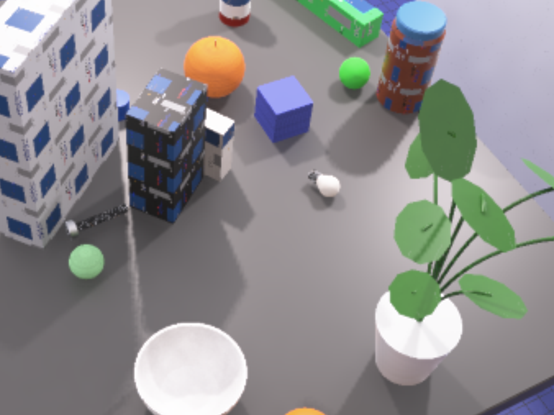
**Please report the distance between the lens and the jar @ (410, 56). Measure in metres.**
about 1.24 m

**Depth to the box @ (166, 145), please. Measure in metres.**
about 1.06 m

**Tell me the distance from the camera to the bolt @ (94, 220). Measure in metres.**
about 1.14 m

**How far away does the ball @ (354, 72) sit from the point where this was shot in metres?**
about 1.31 m

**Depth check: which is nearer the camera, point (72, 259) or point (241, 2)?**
point (72, 259)

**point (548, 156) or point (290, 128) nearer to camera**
point (290, 128)

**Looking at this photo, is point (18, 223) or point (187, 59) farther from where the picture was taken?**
point (187, 59)

